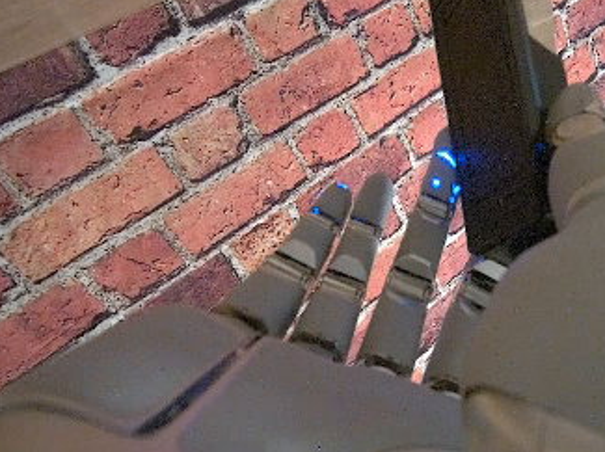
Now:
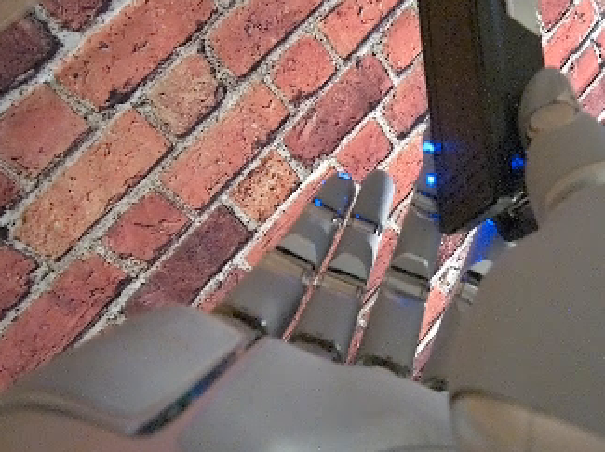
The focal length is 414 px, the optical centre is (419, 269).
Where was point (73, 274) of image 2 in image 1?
[50, 299]
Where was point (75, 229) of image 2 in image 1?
[64, 254]
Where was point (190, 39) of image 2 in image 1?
[225, 93]
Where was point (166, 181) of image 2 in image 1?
[169, 222]
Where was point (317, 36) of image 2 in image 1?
[347, 111]
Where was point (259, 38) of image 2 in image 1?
[292, 103]
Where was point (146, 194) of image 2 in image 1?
[146, 231]
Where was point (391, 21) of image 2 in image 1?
[420, 109]
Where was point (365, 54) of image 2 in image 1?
[390, 135]
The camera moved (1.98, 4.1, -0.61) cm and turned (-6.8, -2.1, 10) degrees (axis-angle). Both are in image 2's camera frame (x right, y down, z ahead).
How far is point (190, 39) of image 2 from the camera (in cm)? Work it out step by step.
In image 1: (225, 93)
Lens distortion: small, but non-square pixels can throw off triangulation
Estimated depth ~ 51.0 cm
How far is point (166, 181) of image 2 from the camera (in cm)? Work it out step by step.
In image 1: (169, 222)
Lens distortion: small, but non-square pixels can throw off triangulation
Estimated depth ~ 52.5 cm
